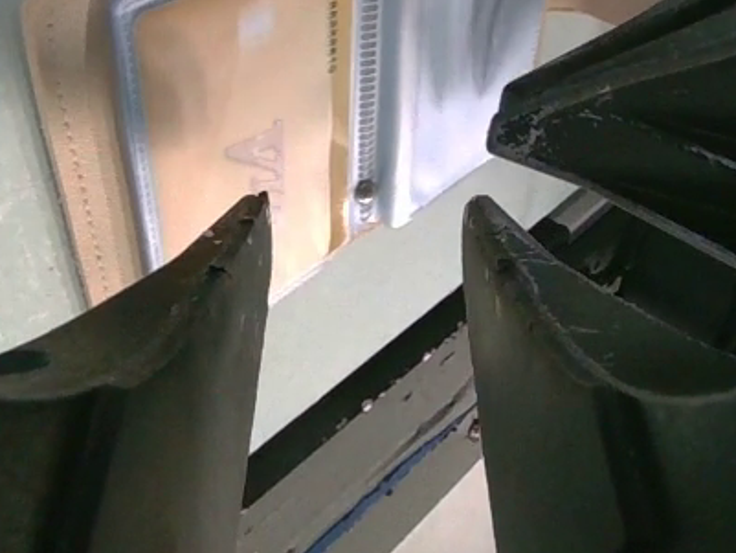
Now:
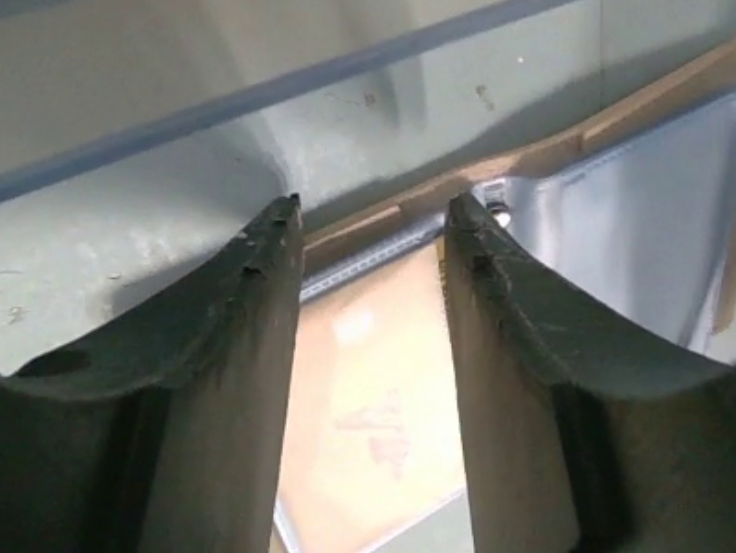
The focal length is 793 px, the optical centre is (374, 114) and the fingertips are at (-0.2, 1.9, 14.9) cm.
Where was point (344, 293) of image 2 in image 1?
out of view
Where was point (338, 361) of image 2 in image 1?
[238, 66]
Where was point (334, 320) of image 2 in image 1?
[239, 14]
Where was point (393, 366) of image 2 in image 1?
[282, 95]
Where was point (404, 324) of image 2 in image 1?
[302, 36]
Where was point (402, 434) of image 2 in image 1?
[280, 182]
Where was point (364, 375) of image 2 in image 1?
[256, 97]
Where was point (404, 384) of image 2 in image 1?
[288, 118]
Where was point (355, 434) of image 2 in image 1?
[240, 170]
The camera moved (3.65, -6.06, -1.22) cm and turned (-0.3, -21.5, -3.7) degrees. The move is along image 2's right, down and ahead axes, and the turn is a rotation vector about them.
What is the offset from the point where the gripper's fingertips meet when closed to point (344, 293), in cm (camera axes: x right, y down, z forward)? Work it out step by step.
Match in image 1: out of view, so can't triangulate
Depth ≈ 16.1 cm
Right of the camera = (x - centre x) · depth / focal length = (344 - 374) · 16.1 / 793 = -0.6 cm
Down from the camera = (y - centre y) · depth / focal length = (293 - 114) · 16.1 / 793 = 3.6 cm
From the fingertips = (right, down, depth) - fingertips = (-0.6, 3.6, 16.1) - (-0.2, 1.9, 14.9) = (-0.4, 1.7, 1.2) cm
If I closed now, would that point be between the fingertips? no
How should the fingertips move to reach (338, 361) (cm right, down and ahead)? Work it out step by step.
Match in image 1: (238, 66)
Lens distortion: small
Corrected for the turn = (238, 66) rotated by (0.3, 21.5, 3.7) degrees = (543, 62)
Disparity in y = 62 - 361 = -299 px
Pixels from centre = 62 - 114 = -52 px
Depth = (focal length · move down - pixels from centre · move ahead) / disparity = (793 · (-6.06) - (-52) · (-1.22)) / (-299) = (-4805.58 - 63.44) / (-299) = -4869.02 / (-299) = 16.3 cm
Right of the camera = (x - centre x) · depth / focal length = (338 - 374) · 16.3 / 793 = -0.7 cm
Down from the camera = (y - centre y) · depth / focal length = (361 - 114) · 16.3 / 793 = 5.1 cm
From the fingertips = (right, down, depth) - fingertips = (-0.7, 5.1, 16.3) - (-0.2, 1.9, 14.9) = (-0.5, 3.2, 1.4) cm
If I closed now, would that point be between the fingertips? no
